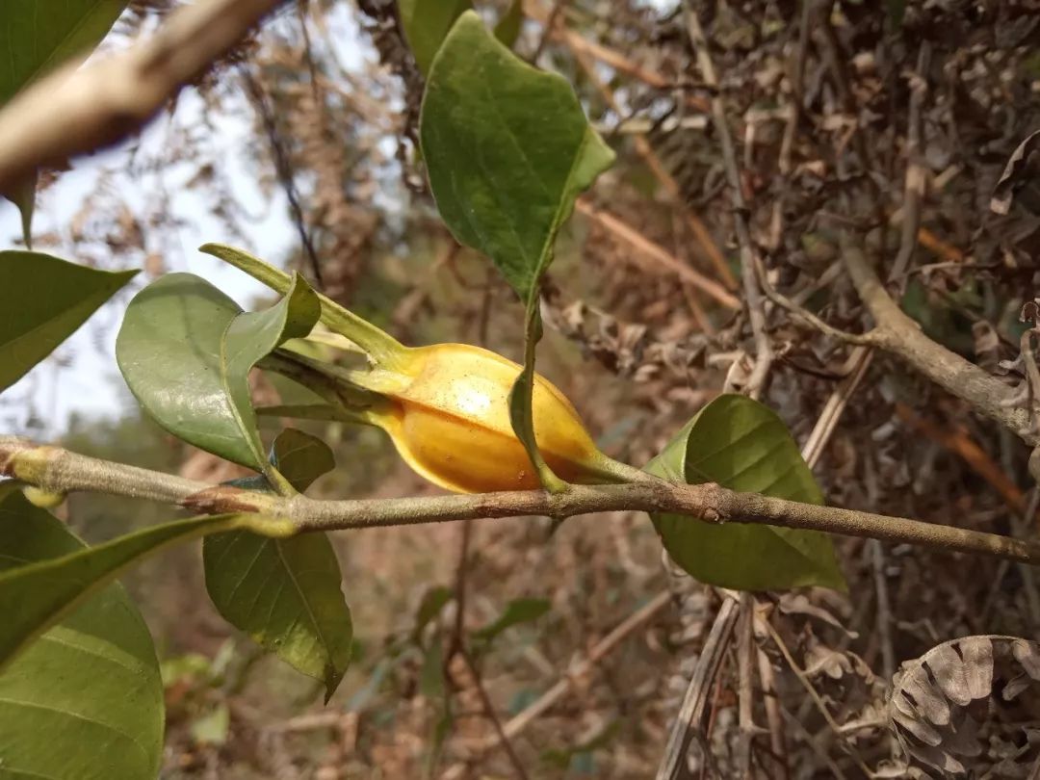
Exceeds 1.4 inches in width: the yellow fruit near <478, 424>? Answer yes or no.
No

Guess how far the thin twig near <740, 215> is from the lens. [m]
Depth: 0.202 meters.

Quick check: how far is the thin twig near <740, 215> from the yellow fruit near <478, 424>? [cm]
Roughly 8.3 centimeters.

